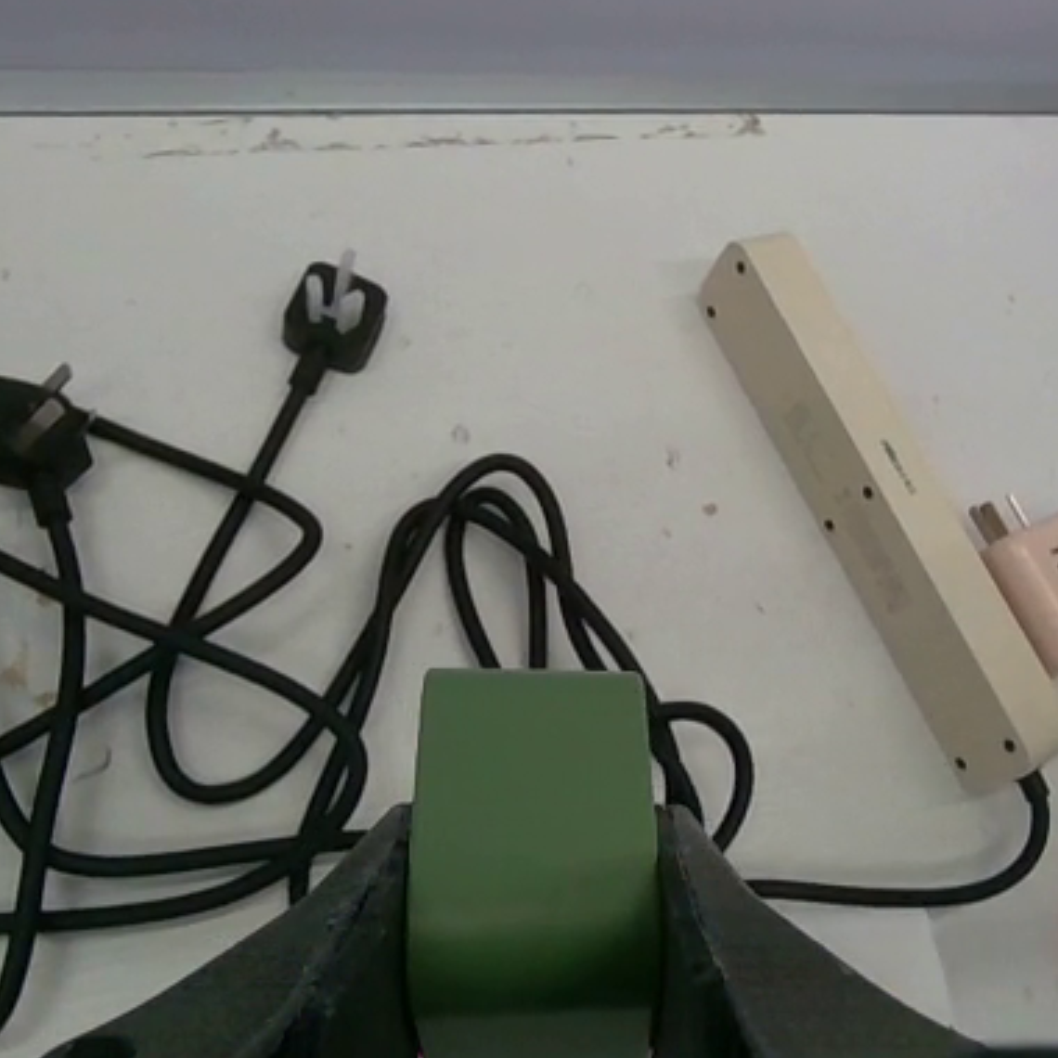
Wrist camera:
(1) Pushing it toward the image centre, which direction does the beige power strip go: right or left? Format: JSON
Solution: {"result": "left"}
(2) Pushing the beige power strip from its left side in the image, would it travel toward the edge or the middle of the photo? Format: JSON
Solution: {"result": "the edge"}
